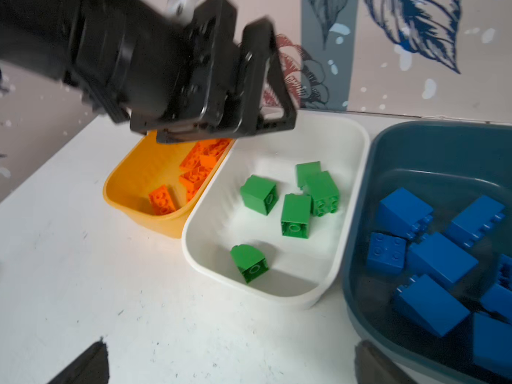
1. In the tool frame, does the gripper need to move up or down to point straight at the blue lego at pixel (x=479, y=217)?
In the tool frame, the vertical direction toward the blue lego at pixel (x=479, y=217) is down.
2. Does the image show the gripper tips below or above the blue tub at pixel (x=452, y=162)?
The gripper tips appear below the blue tub at pixel (x=452, y=162) in the image.
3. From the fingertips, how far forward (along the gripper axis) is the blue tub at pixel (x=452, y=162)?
About 218 millimetres, forward only.
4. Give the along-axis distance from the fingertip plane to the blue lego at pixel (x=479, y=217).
Around 144 millimetres to go.
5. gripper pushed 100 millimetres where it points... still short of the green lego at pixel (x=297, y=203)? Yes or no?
yes
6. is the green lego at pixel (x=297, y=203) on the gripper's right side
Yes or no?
yes
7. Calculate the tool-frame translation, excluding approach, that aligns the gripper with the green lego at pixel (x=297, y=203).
To center the green lego at pixel (x=297, y=203) on the tool axis, the gripper moves 81 millimetres to the right and 37 millimetres down.
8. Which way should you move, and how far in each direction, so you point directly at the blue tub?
Move 261 millimetres to the right and 5 millimetres up to align with the blue tub.
